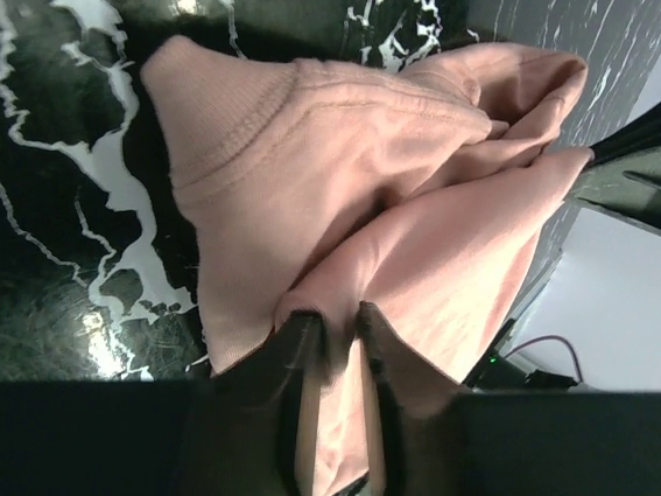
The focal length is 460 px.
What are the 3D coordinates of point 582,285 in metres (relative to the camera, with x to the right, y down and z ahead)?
(0.470, 0.070, 0.826)

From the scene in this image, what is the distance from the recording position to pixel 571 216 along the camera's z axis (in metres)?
0.689

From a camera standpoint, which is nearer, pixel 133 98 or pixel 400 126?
pixel 133 98

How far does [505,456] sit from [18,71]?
0.303ft

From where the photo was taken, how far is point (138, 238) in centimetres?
11.4

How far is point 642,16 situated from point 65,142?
493mm

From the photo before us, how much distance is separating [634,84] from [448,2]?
1.682 feet

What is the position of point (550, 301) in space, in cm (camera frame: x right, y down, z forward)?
(44.2, 10.8, 89.2)

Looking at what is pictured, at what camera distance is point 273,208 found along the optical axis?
11.4 cm

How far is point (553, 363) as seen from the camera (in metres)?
0.936

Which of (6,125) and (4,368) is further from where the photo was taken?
(4,368)

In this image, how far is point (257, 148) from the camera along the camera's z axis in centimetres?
10.1

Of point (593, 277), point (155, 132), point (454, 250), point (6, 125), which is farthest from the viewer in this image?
point (593, 277)

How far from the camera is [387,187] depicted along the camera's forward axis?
15.3 centimetres

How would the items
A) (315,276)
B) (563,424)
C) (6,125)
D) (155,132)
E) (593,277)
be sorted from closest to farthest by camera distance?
(563,424)
(6,125)
(155,132)
(315,276)
(593,277)

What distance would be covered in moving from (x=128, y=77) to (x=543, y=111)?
0.180 metres

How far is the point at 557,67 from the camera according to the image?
0.693 feet

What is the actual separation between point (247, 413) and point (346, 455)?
0.230 metres

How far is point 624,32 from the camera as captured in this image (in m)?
0.374

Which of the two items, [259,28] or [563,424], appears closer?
[563,424]

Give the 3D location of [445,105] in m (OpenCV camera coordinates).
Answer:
(0.039, -0.048, 0.152)

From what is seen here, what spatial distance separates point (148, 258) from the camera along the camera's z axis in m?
0.119
